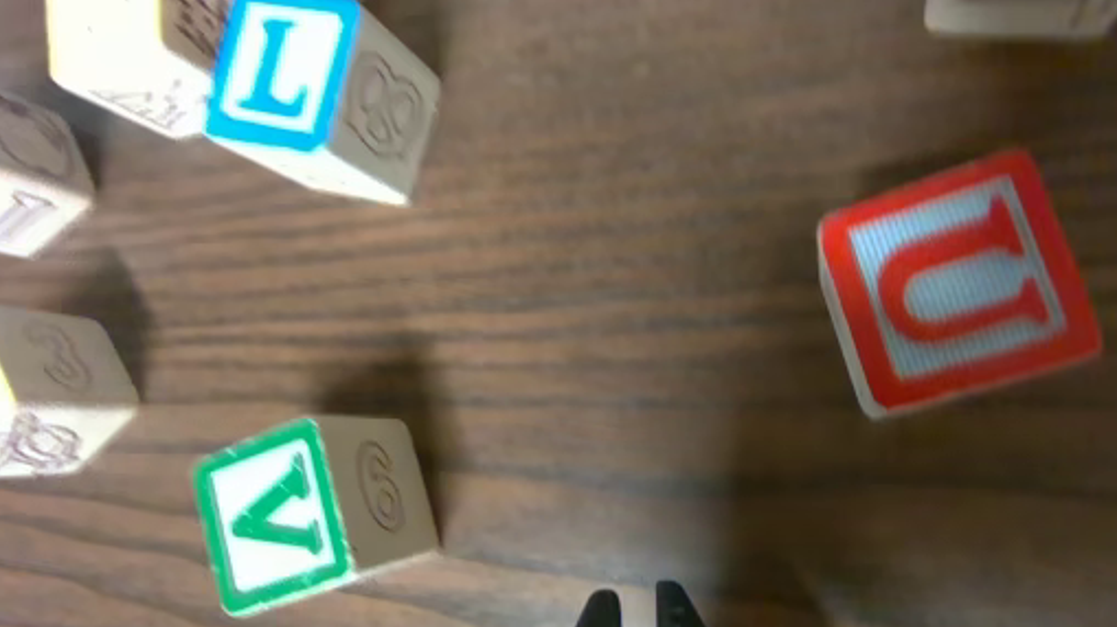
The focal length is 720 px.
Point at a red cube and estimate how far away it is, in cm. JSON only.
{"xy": [962, 314], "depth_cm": 9.8}
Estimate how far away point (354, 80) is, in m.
0.13
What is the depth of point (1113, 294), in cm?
11.9
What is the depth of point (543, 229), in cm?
14.9
